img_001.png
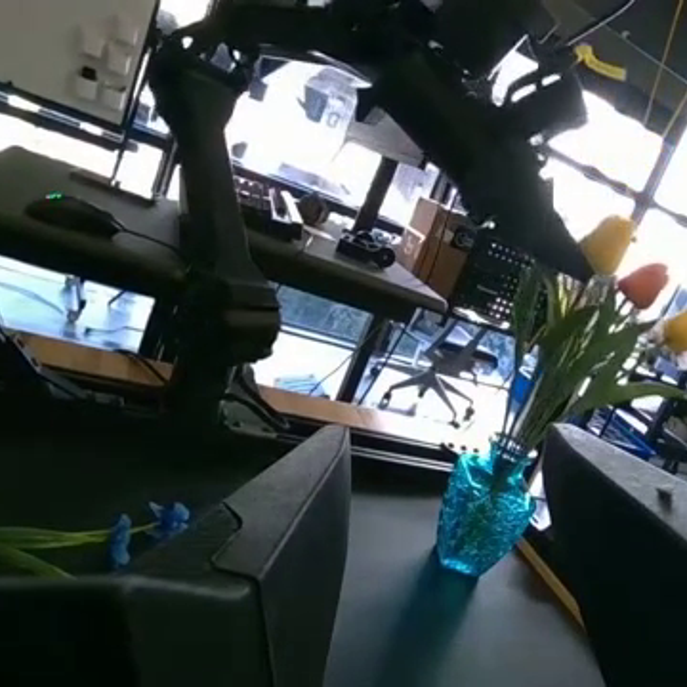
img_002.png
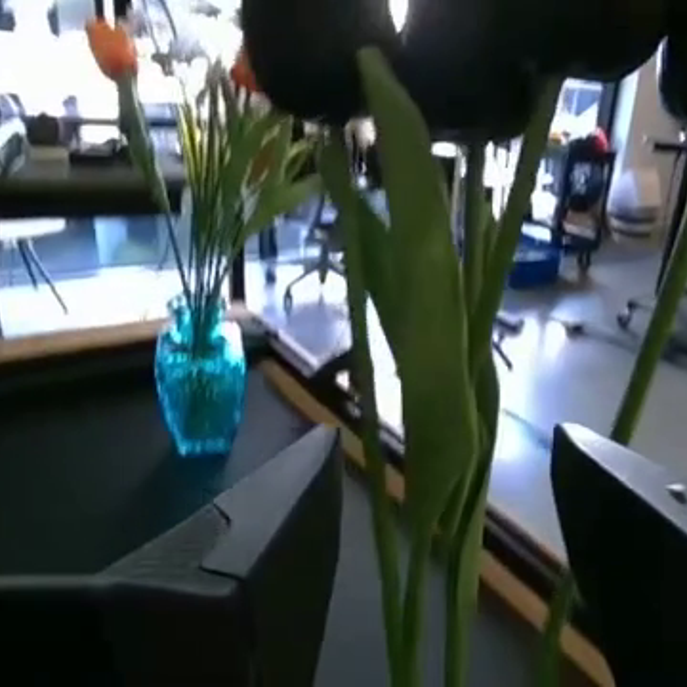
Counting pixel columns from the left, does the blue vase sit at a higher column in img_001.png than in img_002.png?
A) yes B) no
A) yes
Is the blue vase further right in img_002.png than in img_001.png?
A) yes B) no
B) no
